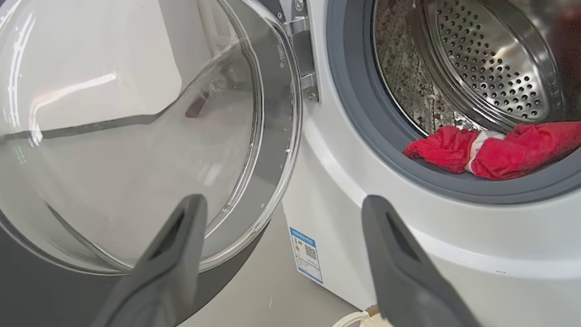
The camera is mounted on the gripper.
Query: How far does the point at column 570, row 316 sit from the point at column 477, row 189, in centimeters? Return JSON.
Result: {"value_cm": 15.4}
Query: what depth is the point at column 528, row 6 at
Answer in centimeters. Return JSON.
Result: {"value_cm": 64.5}
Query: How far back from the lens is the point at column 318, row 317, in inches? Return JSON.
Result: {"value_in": 28.3}
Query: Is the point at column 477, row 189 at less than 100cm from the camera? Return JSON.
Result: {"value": true}
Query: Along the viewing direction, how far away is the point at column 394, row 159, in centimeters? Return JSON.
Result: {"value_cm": 50.9}
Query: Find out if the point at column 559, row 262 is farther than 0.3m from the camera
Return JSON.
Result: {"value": true}
